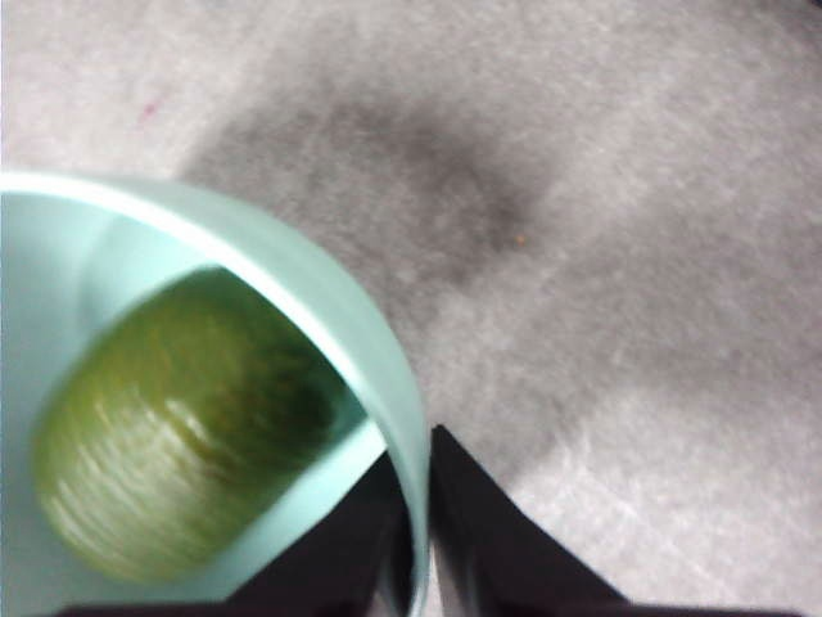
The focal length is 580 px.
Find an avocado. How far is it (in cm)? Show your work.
Location: (195, 410)
Opposite edges: (92, 346), (259, 513)
Span in the image = √((259 − 92)² + (513 − 346)²) = 236 px
Real span ≈ 4.6 cm
Depth = focal length × real span / span in the image = 580 × 4.6 / 236 = 11.3 cm
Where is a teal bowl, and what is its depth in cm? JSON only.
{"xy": [93, 244], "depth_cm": 12.9}
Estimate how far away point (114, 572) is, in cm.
11.5
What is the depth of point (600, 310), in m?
0.134
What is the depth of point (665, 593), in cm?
14.9
